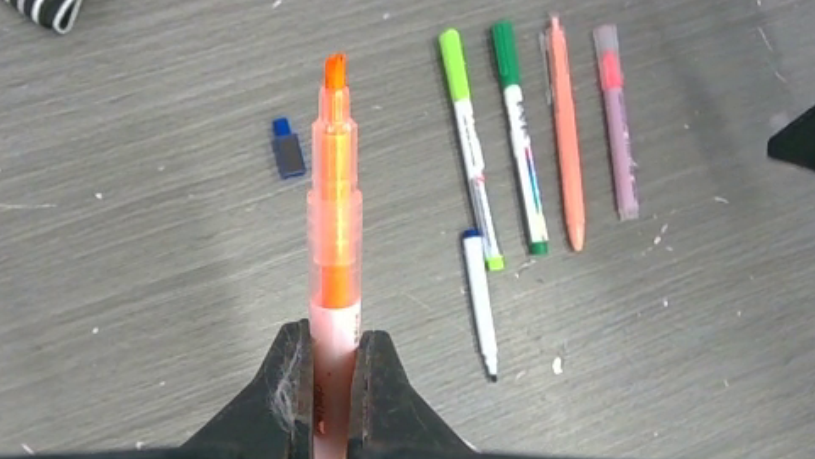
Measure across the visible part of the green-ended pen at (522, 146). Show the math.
Physical size: about 13.9 cm
Edges: (500, 22), (541, 254)
Size in the image = sqrt((541 - 500)^2 + (254 - 22)^2) = 236 px
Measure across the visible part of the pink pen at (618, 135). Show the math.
Physical size: about 12.0 cm
Edges: (604, 25), (629, 218)
Size in the image = sqrt((629 - 604)^2 + (218 - 25)^2) = 195 px
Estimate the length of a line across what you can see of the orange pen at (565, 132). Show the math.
Physical size: about 14.2 cm
Edges: (550, 17), (581, 249)
Size in the image = sqrt((581 - 550)^2 + (249 - 17)^2) = 234 px
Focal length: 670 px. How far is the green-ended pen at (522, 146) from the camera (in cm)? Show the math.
Distance from the camera = focal length * physical size / size in the image = 670 * 13.9 / 236 = 39.5 cm
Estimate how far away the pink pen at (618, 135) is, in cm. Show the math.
Distance from the camera = focal length * physical size / size in the image = 670 * 12.0 / 195 = 41.2 cm
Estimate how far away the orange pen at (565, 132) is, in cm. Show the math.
Distance from the camera = focal length * physical size / size in the image = 670 * 14.2 / 234 = 40.7 cm
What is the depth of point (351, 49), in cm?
38.8
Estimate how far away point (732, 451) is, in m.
0.393
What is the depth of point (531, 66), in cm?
40.2
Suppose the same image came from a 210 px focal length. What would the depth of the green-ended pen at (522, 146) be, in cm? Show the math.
Distance from the camera = focal length * physical size / size in the image = 210 * 13.9 / 236 = 12.4 cm
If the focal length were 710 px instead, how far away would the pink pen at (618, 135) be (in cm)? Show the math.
Distance from the camera = focal length * physical size / size in the image = 710 * 12.0 / 195 = 43.7 cm
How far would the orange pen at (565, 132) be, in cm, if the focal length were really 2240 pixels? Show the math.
Distance from the camera = focal length * physical size / size in the image = 2240 * 14.2 / 234 = 135.9 cm
